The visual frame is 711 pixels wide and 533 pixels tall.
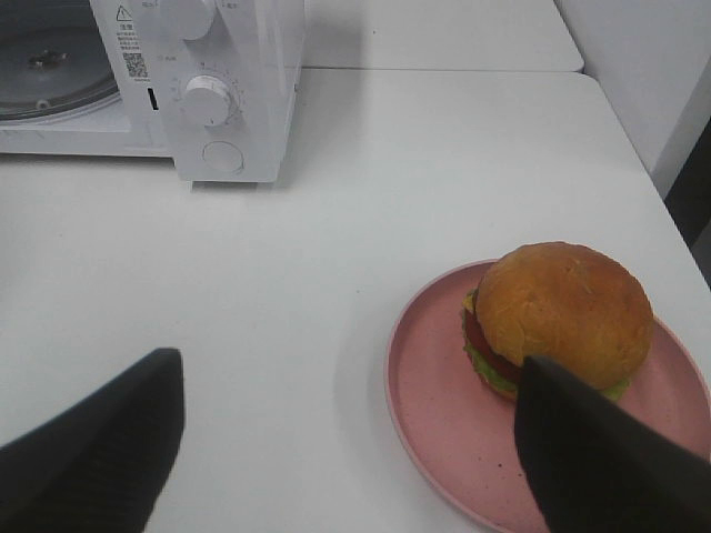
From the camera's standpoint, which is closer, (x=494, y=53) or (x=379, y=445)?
(x=379, y=445)

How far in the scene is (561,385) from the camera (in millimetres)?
108

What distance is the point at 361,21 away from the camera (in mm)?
783

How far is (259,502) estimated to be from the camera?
331 mm

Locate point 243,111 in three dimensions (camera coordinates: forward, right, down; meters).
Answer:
(0.468, -0.095, -0.113)

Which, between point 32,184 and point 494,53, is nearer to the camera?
point 32,184

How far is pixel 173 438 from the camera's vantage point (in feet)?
0.362

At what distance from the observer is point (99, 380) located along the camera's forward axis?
0.389 meters

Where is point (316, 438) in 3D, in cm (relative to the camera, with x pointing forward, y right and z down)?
(35.9, -2.6, 12.4)

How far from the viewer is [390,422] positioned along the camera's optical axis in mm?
366

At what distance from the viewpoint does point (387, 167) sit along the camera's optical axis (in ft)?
1.835

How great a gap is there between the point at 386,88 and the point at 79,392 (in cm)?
46.0

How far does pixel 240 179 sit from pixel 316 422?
0.250 meters

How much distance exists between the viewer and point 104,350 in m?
0.408

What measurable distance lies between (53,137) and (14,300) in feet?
0.516

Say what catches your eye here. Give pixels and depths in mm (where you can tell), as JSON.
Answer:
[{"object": "burger", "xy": [561, 317]}, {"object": "pink plate", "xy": [444, 416], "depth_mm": 360}]

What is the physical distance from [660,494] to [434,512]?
276 millimetres
